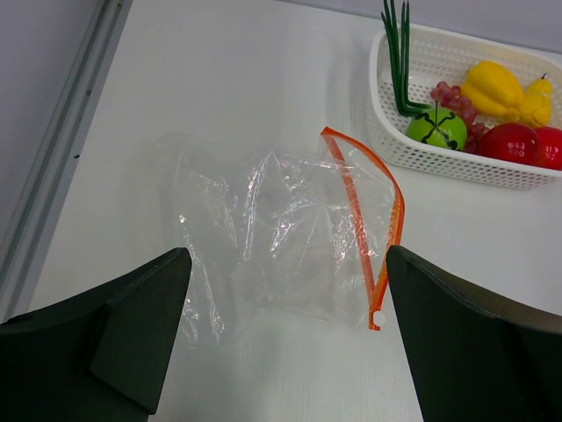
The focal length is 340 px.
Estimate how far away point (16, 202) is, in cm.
44.1
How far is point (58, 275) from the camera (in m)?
0.39
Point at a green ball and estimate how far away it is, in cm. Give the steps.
Location: (437, 127)
Endpoints: (410, 121), (466, 132)
Size in pixels = √((466 − 410)² + (132 − 121)²) = 57 px
Real size ≈ 7.8 cm
Depth = focal length × real size ÷ size in pixels = 340 × 7.8 ÷ 57 = 46.5 cm
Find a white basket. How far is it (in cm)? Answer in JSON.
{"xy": [442, 54], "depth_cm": 57.1}
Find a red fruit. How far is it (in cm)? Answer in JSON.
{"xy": [512, 142], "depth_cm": 47.2}
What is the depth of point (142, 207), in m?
0.44
